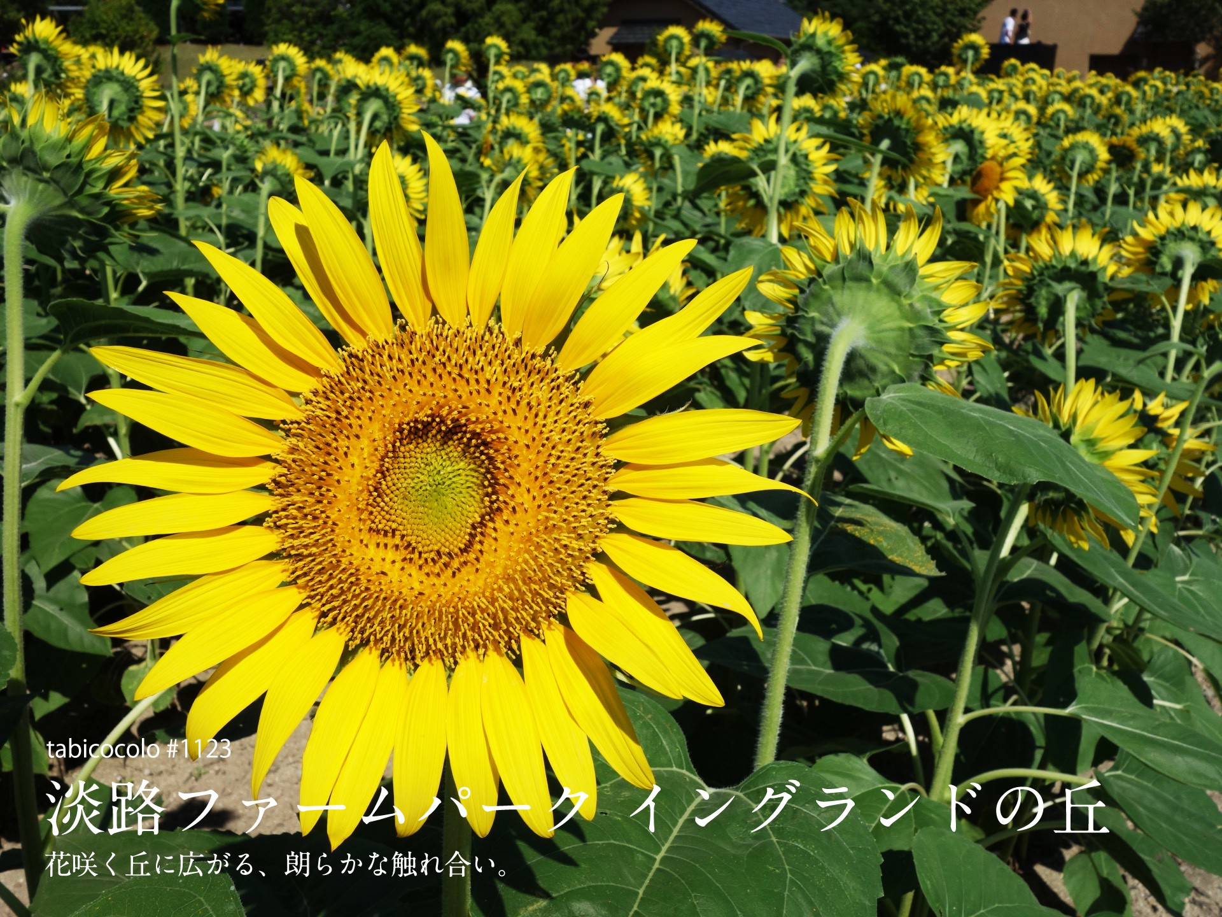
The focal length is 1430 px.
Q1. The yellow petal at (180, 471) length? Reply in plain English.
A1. Maybe 64 millimetres.

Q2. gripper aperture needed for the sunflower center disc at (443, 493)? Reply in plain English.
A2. That'd be about 101 millimetres.

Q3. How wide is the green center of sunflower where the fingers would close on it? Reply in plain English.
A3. Around 37 millimetres, I'd say.

